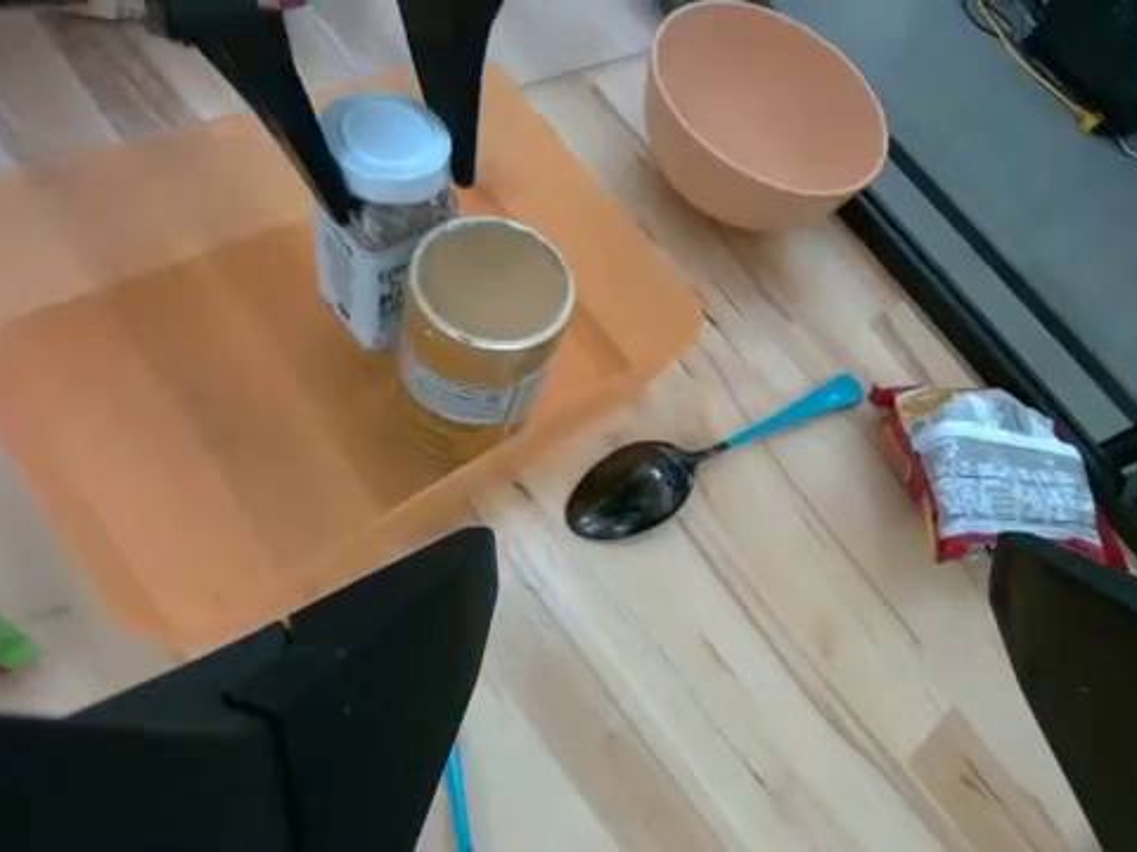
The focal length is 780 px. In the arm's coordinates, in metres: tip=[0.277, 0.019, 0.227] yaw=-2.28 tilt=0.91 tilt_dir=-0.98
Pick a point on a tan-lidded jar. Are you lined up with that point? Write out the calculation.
Tan-lidded jar: pixel (482, 313)
Spot straight below the gripper: (504, 750)
Error right in the picture ~ -0.038 m
Error up in the picture ~ 0.128 m
Picture right, in the arm's axes = (cos(yaw), sin(yaw)) = (cos(-2.28), sin(-2.28)) = (-0.651, -0.759)
Picture up, in the arm's axes = (-sin(yaw), cos(yaw)) = (0.759, -0.651)
Move = error right * picture right + error up * picture up = -0.038 * (-0.651, -0.759) + 0.128 * (0.759, -0.651) = (0.122, -0.054) m
New position = tip + move = (0.277, 0.019) + (0.122, -0.054) = (0.399, -0.035) m
Distance to move = sqrt(0.122**2 + (-0.054)**2) = 0.133 m
Lined up (within 0.02 m)? 0.133 >= 0.02, so no
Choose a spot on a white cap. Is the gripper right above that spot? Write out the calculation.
White cap: pixel (384, 147)
Spot straight below the gripper: (504, 750)
Error right in the picture ~ -0.079 m
Error up in the picture ~ 0.180 m
Picture right, in the arm's axes = (cos(yaw), sin(yaw)) = (cos(-2.28), sin(-2.28)) = (-0.651, -0.759)
Picture up, in the arm's axes = (-sin(yaw), cos(yaw)) = (0.759, -0.651)
Move = error right * picture right + error up * picture up = -0.079 * (-0.651, -0.759) + 0.180 * (0.759, -0.651) = (0.188, -0.057) m
New position = tip + move = (0.277, 0.019) + (0.188, -0.057) = (0.465, -0.038) m
Distance to move = sqrt(0.188**2 + (-0.057)**2) = 0.196 m
Lined up (within 0.02 m)? 0.196 >= 0.02, so no
